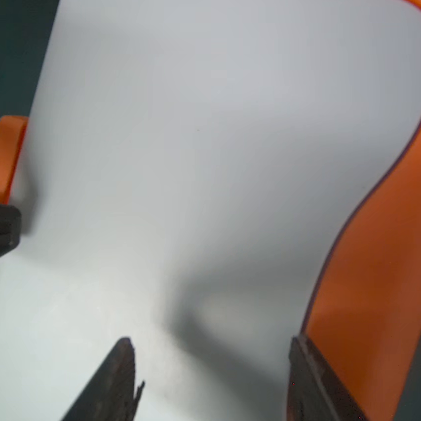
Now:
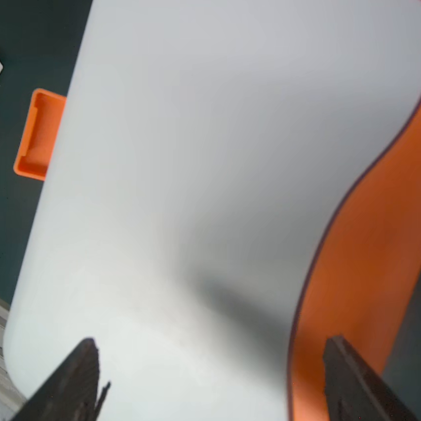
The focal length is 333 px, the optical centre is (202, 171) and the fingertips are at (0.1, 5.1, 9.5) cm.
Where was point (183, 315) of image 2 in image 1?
[166, 359]
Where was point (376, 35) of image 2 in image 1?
[369, 47]
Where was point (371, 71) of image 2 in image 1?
[364, 87]
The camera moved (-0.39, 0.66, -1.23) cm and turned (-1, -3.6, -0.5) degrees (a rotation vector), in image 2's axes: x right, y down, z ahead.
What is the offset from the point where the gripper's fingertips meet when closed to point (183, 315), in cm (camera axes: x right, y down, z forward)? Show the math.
Same point in image 1: (166, 359)
Lens distortion: small
With the camera's turn undone = (166, 359) rotated by (1, 3.6, 0.5) degrees = (186, 350)
Parallax in y = 350 - 315 = 35 px
Pixels from centre = 350 - 171 = 179 px
Depth = (focal length * move down - pixels from centre * move ahead) / parallax = (333 * 0.66 - 179 * (-1.23)) / 35 = (219.78 - (-220.17)) / 35 = 439.95 / 35 = 12.6 cm
Right of the camera: about -0.7 cm
Down from the camera: about 5.1 cm
From the fingertips = (right, down, depth) - fingertips = (-0.7, 5.1, 12.6) - (0.1, 5.1, 9.5) = (-0.8, 0.0, 3.1) cm
Is that point where the fingertips would close? no
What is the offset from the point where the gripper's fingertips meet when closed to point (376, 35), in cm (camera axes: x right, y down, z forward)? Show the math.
Same point in image 1: (369, 47)
Lens distortion: small, but non-square pixels can throw off triangulation
Depth: about 10.6 cm
Right of the camera: about 5.5 cm
Down from the camera: about -4.0 cm
From the fingertips = (right, down, depth) - fingertips = (5.5, -4.0, 10.6) - (0.1, 5.1, 9.5) = (5.4, -9.1, 1.1) cm
Is that point where the fingertips would close? no
